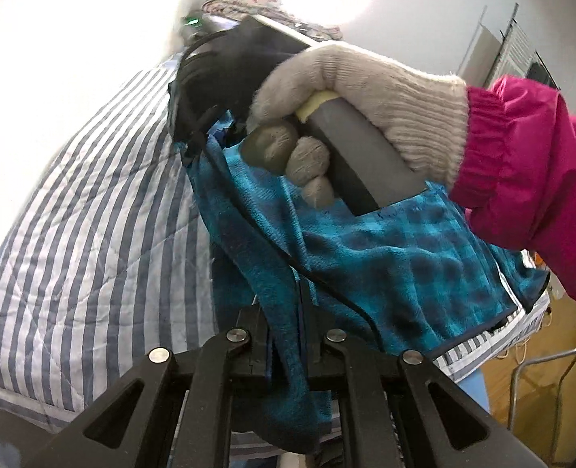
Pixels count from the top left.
The Euclidean distance from the spot at (127, 214) to the blue-and-white striped quilt at (94, 251) measures 5 cm.
The spot at (373, 44) appears at a camera distance of 145 cm.
The distance from the spot at (403, 229) to the spot at (373, 44) is 194 cm.
Between the blue-and-white striped quilt at (94, 251) and the spot at (167, 64), the one closer to the camera is the blue-and-white striped quilt at (94, 251).
The z-distance from the camera to the spot at (415, 207) is 34 cm.
The distance between the lens and the teal plaid fleece jacket at (405, 267) is 24 cm.
